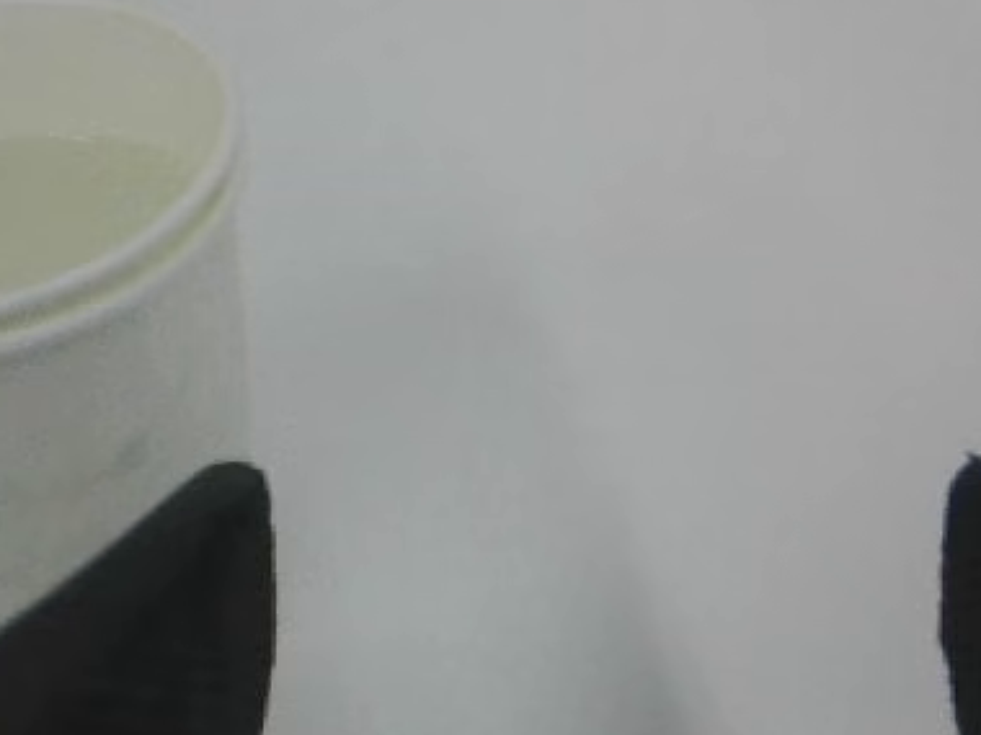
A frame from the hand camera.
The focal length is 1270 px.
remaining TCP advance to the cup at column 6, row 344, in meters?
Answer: roughly 0.030 m
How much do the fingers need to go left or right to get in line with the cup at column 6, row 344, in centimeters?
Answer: left by 6.9 cm
